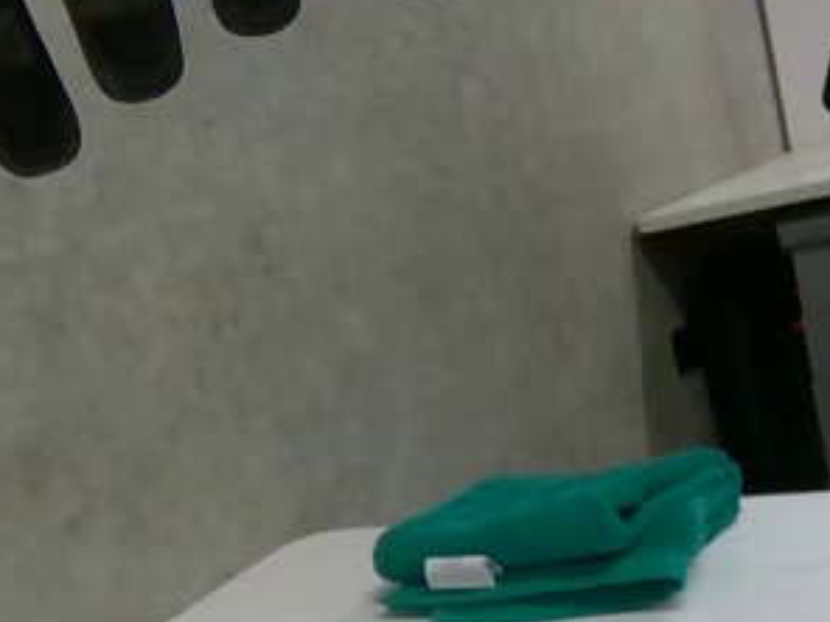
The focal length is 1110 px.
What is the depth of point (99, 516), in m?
0.842
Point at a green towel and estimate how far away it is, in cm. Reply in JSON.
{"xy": [609, 539], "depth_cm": 66.1}
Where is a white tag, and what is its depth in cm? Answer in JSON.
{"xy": [447, 572], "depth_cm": 71.1}
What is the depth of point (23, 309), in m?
0.804
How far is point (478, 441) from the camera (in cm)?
133.7
